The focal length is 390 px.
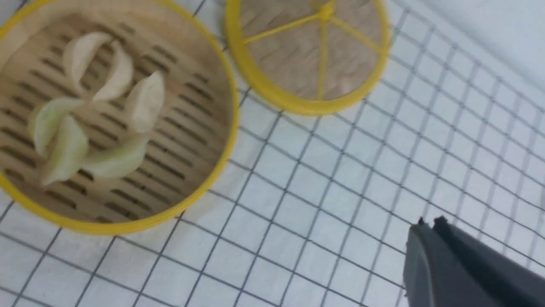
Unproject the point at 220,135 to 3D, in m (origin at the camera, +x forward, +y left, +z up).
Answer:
(0.396, 0.062, 0.026)

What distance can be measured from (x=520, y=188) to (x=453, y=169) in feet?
0.408

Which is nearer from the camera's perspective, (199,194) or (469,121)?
(199,194)

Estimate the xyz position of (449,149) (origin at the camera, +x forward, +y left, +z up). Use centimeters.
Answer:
(54.5, -23.8, 1.6)

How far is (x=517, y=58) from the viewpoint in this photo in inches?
24.12

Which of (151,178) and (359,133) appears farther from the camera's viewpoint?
(359,133)

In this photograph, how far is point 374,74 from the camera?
0.493 meters

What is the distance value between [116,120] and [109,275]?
15.1 centimetres

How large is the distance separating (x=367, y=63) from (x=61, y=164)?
360 millimetres

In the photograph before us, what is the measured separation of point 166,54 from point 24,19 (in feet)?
0.405

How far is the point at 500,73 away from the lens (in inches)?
23.78

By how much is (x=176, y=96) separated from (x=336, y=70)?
19.5cm

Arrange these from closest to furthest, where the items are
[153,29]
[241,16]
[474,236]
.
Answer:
[153,29]
[241,16]
[474,236]

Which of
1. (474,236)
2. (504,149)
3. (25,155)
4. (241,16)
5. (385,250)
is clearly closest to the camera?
(25,155)

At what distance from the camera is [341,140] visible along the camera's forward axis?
0.490 m

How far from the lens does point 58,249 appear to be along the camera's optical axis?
0.368 metres

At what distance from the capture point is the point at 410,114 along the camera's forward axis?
0.532 meters

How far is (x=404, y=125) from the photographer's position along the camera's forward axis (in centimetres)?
52.6

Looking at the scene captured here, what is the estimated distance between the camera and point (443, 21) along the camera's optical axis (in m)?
0.580

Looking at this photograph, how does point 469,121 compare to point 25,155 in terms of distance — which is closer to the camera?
point 25,155

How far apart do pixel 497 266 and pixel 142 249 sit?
0.363 m

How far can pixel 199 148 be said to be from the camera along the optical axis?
0.396m

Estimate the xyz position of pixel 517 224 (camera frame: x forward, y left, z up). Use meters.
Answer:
(0.561, -0.343, -0.093)
